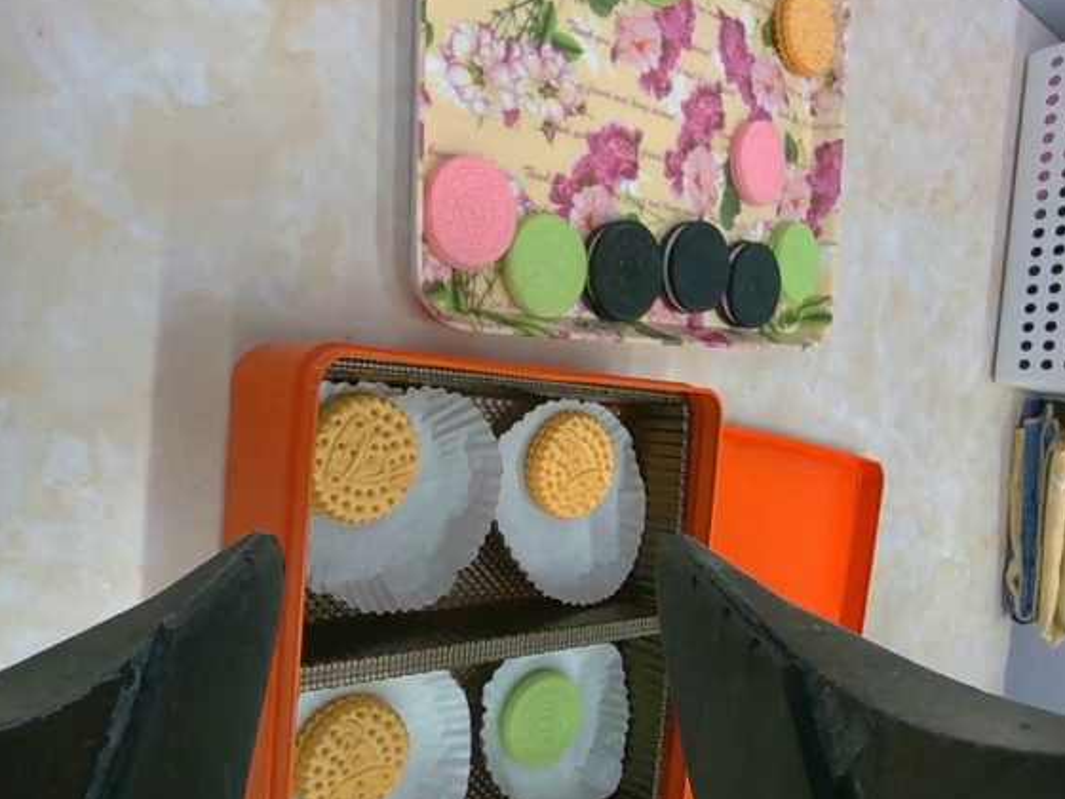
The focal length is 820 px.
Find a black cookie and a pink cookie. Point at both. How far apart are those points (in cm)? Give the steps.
Black cookie: pixel (622, 248), depth ≈ 37.6 cm
Pink cookie: pixel (472, 214), depth ≈ 33.0 cm
Difference in the image plane ≈ 6.9 cm
Depth difference = 37.6 - 33.0 = 4.6 cm
Straight-line distance = sqrt(difference in the image plane^2 + depth difference^2) = sqrt(6.9^2 + 4.6^2) = 8.3 cm
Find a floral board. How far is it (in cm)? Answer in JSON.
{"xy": [590, 86], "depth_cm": 37.0}
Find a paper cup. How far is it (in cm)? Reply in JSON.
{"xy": [573, 552], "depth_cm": 38.3}
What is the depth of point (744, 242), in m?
0.441
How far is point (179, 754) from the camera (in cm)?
9.7
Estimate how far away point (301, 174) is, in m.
0.296
